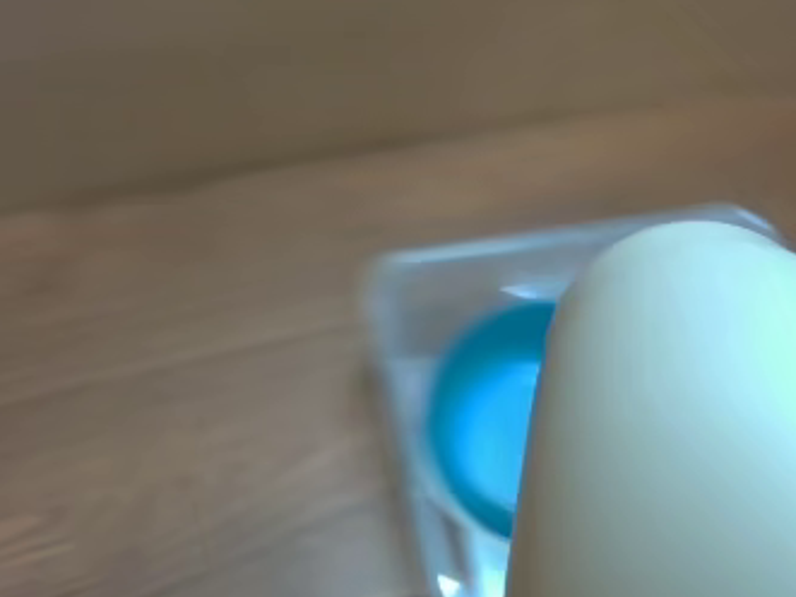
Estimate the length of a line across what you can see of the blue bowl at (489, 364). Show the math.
Physical size ~ 13.2 cm
Edge pixels: (463, 505), (500, 311)
Size in the image = sqrt((500 - 463)**2 + (505 - 311)**2) = 197 px
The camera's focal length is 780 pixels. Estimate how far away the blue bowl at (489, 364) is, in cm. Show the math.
Depth = focal length * physical size / size in the image = 780 * 13.2 / 197 = 52.3 cm
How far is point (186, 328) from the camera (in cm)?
60.1
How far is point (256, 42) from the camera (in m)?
0.549
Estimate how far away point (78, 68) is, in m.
0.525
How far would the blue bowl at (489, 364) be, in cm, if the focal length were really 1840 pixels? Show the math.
Depth = focal length * physical size / size in the image = 1840 * 13.2 / 197 = 123.3 cm
